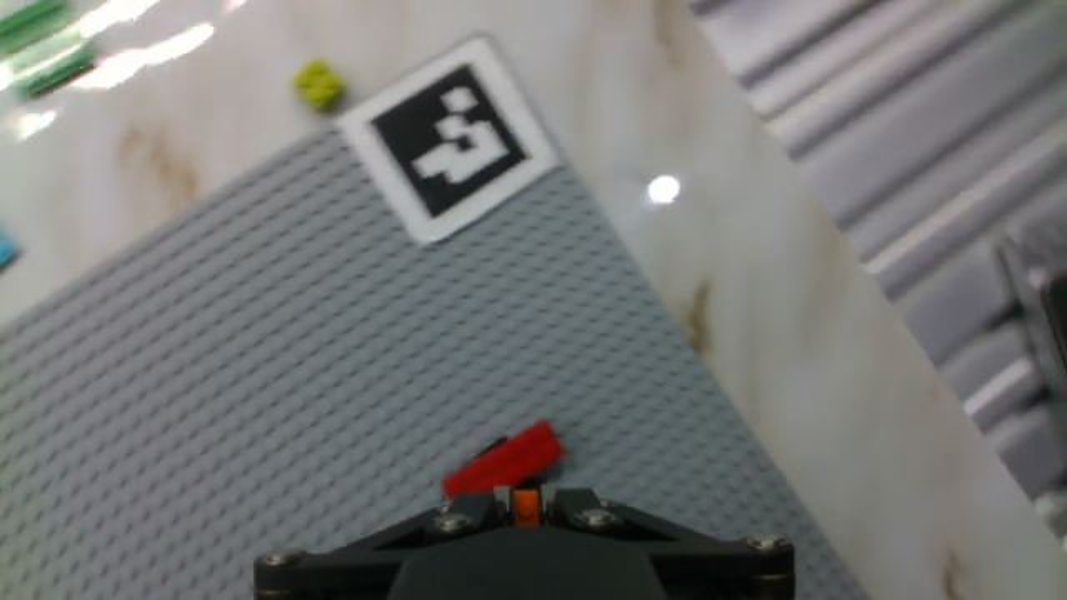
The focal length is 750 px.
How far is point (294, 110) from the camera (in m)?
0.317
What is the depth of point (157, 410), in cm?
30.2
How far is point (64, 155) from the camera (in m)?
0.306
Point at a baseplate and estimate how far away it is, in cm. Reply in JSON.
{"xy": [257, 384], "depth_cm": 30.7}
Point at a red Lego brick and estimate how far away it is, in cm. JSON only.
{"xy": [530, 450], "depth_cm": 30.4}
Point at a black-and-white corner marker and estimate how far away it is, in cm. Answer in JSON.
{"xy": [445, 135], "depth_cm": 32.1}
